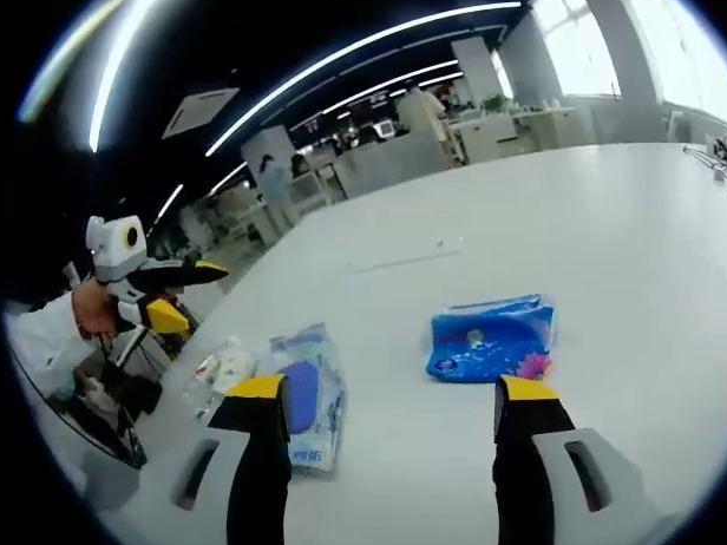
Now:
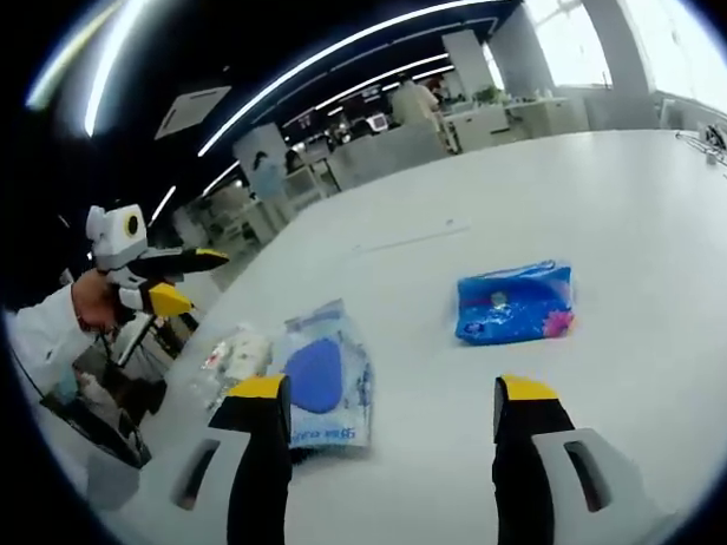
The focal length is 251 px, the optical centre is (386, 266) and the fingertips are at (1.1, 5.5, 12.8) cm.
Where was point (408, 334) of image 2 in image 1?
[384, 364]
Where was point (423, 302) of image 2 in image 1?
[402, 331]
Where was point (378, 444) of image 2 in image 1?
[344, 466]
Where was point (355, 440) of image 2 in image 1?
[321, 463]
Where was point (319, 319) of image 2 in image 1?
[301, 340]
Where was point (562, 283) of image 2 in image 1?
[543, 324]
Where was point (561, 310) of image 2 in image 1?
[538, 353]
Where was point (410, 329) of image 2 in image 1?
[385, 359]
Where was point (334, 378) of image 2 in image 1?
[310, 401]
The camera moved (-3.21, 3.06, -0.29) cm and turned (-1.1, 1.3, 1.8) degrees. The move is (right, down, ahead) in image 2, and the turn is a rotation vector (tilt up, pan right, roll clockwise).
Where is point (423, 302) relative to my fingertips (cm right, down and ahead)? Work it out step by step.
In image 1: (402, 331)
Lens distortion: small
Corrected for the turn = (402, 331) rotated by (1.1, -1.3, -1.8) degrees = (398, 325)
Parallax in x = 398 - 423 = -25 px
Pixels from centre = 398 - 386 = 12 px
Depth = (focal length * move right - pixels from centre * move ahead) / parallax = (251 * (-3.21) - 12 * (-0.29)) / (-25) = (-805.71 - (-3.48)) / (-25) = -802.23 / (-25) = 32.1 cm
Right of the camera = (x - centre x) * depth / focal length = (423 - 386) * 32.1 / 251 = 4.7 cm
Down from the camera = (y - centre y) * depth / focal length = (302 - 266) * 32.1 / 251 = 4.6 cm
From the fingertips = (right, down, depth) - fingertips = (4.7, 4.6, 32.1) - (1.1, 5.5, 12.8) = (3.6, -0.9, 19.3) cm
Between the fingers? no
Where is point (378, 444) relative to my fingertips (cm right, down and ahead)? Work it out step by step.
In image 1: (344, 466)
Lens distortion: too large to triangulate
Depth by eye: about 18.7 cm
Right of the camera: about -0.8 cm
Down from the camera: about 16.2 cm
From the fingertips = (right, down, depth) - fingertips = (-0.8, 16.2, 18.7) - (1.1, 5.5, 12.8) = (-1.9, 10.7, 5.9) cm
Between the fingers? no
